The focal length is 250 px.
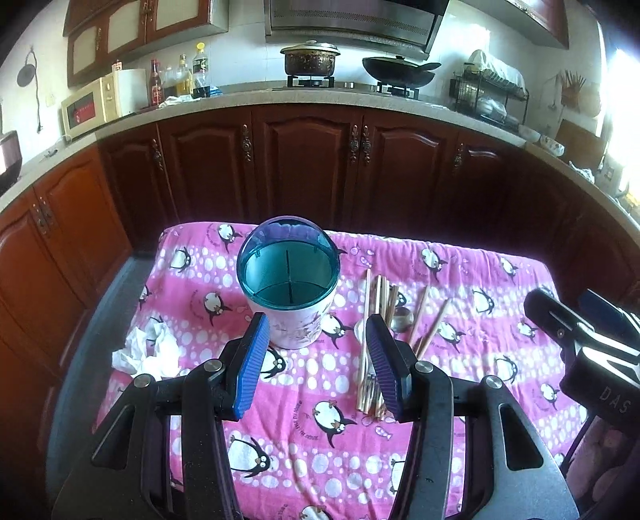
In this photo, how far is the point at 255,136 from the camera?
0.801 m

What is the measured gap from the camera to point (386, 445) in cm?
22.4

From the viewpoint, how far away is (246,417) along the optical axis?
0.808ft

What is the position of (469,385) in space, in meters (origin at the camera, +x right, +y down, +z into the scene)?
(0.056, 0.045, 0.070)

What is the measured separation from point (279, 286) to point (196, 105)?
0.818 metres

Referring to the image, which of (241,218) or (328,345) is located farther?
(241,218)

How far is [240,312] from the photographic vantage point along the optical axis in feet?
1.203

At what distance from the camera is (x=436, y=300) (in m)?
0.396

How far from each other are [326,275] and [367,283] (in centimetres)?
13.5

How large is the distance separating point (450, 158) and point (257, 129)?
0.767m

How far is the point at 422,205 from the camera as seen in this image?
994 millimetres

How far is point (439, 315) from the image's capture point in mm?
370

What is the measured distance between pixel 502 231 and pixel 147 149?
5.507 feet

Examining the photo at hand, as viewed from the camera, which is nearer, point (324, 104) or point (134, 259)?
point (324, 104)

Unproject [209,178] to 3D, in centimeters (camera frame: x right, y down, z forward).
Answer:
(-43.8, -34.2, 90.5)

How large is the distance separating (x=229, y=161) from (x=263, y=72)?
67.5 centimetres

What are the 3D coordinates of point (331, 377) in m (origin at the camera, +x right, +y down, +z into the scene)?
(0.019, 0.151, 0.297)

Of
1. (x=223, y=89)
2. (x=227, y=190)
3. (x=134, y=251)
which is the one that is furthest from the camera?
(x=134, y=251)

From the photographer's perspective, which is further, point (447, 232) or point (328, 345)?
point (447, 232)

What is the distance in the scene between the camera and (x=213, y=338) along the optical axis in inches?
12.96

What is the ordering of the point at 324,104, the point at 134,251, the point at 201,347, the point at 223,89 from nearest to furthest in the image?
1. the point at 201,347
2. the point at 324,104
3. the point at 223,89
4. the point at 134,251

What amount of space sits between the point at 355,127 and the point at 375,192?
0.287m

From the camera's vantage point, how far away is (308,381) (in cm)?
29.1
